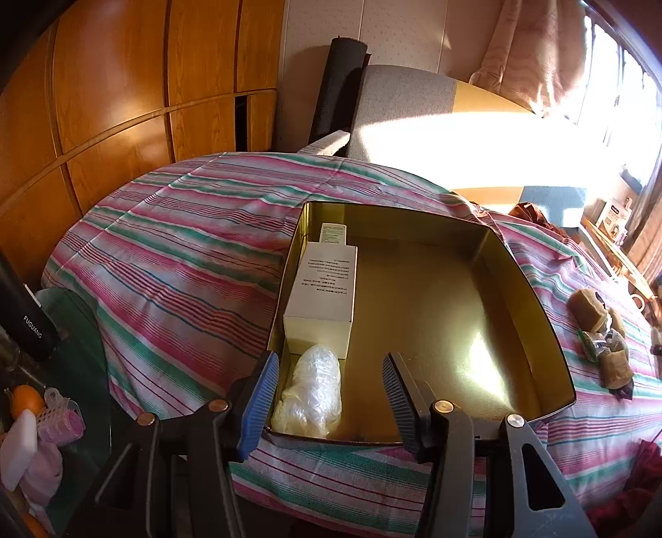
the white carton at (323, 294) depth value (mm):
197
pixel (178, 243) camera range (mm):
314
pixel (296, 154) vs pixel (330, 255) farther:
pixel (296, 154)
pixel (153, 276) vs pixel (374, 372) closest:
pixel (374, 372)
